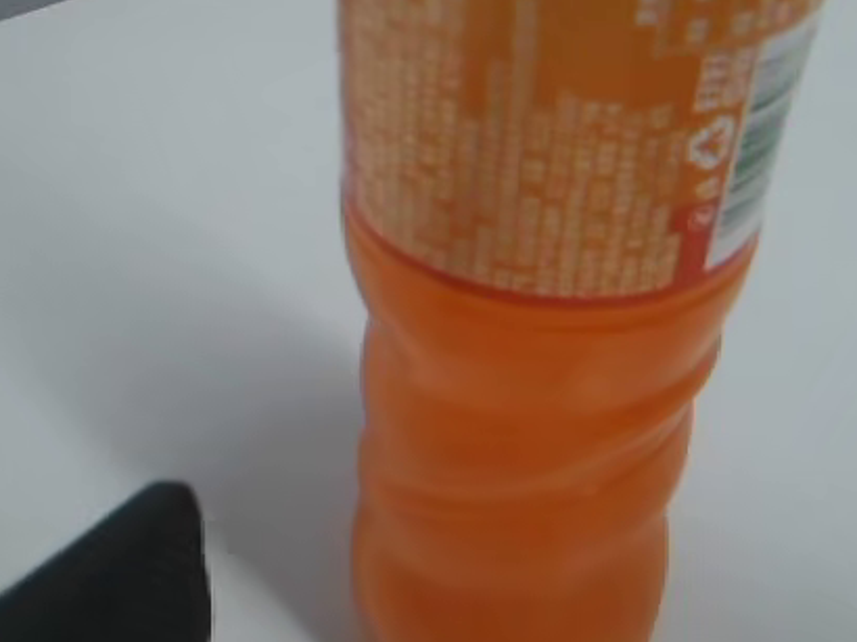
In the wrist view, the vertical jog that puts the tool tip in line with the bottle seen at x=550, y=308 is 0.023 m up.
